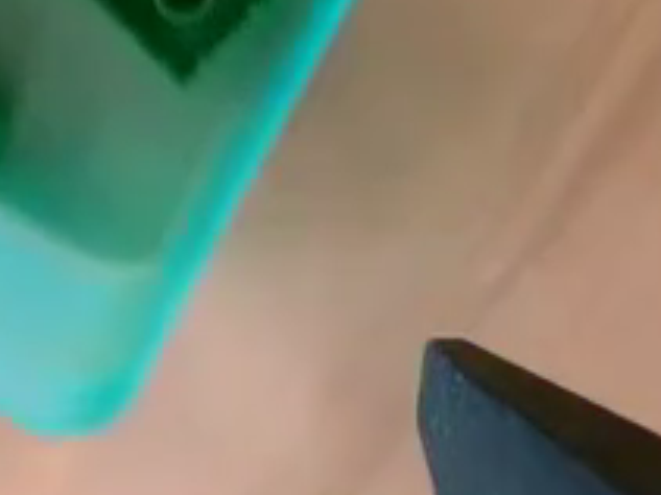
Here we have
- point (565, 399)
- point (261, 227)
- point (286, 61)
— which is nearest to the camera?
point (565, 399)

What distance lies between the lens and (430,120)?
248mm

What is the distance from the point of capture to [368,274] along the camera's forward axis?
0.855ft

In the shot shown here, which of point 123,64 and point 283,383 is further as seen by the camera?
point 283,383

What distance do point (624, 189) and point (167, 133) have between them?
108mm

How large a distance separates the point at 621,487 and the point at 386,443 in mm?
199

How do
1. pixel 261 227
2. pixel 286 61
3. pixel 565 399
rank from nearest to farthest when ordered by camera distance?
pixel 565 399 → pixel 286 61 → pixel 261 227

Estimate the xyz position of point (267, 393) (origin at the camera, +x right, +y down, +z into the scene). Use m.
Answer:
(-0.017, 0.038, 0.273)

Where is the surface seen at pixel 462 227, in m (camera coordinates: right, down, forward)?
(0.030, -0.005, 0.256)

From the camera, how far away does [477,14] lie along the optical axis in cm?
23.9

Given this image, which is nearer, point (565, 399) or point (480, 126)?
point (565, 399)

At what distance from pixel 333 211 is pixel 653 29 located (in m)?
0.081

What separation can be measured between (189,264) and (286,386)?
43 mm

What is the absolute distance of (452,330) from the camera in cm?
26.5

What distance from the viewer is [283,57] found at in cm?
24.0

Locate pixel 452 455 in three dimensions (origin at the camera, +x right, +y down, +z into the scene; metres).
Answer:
(0.011, 0.020, 0.104)

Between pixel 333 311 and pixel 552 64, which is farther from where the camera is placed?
pixel 333 311

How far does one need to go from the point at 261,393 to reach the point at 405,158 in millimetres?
73

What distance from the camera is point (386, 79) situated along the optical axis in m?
0.245

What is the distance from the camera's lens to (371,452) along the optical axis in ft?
0.908

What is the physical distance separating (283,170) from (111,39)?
53 millimetres

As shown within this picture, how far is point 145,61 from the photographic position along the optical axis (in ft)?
0.804

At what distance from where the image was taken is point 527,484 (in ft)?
0.297
